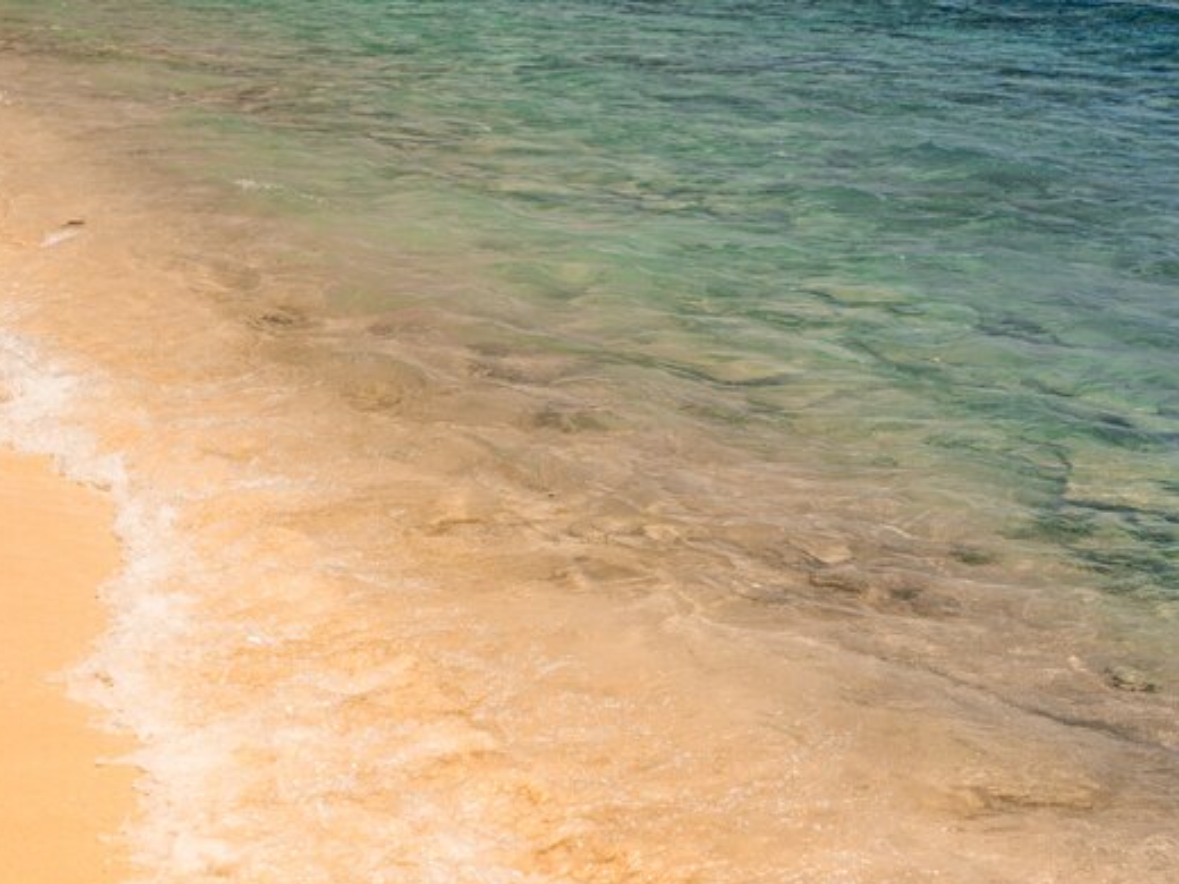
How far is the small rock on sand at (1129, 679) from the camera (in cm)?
448.0
